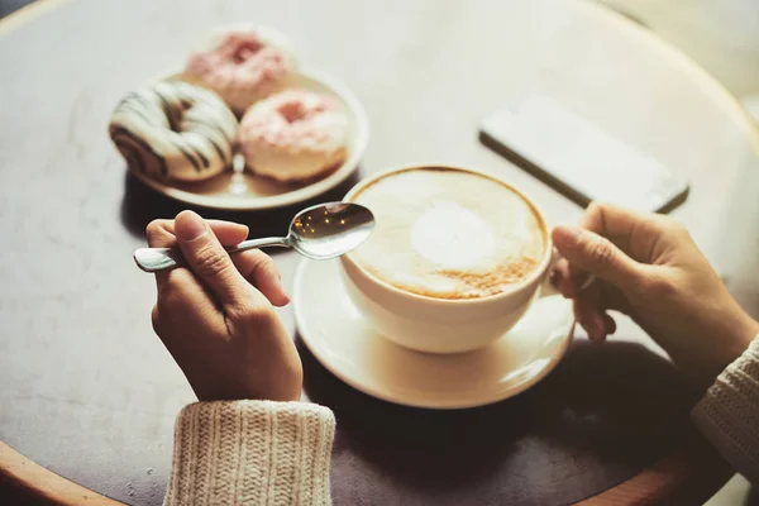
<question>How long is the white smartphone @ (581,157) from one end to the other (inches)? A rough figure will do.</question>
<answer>5 inches or so.</answer>
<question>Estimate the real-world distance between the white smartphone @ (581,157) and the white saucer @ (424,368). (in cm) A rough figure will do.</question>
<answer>Best guess: 21 centimetres.</answer>
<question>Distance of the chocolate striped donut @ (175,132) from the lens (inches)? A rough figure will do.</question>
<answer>Close to 28 inches.</answer>
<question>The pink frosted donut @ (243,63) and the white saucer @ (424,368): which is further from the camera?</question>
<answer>The pink frosted donut lies farther out.</answer>
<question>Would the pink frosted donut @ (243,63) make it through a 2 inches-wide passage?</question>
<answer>no</answer>
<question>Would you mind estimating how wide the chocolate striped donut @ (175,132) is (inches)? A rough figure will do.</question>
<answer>Approximately 3 inches.</answer>
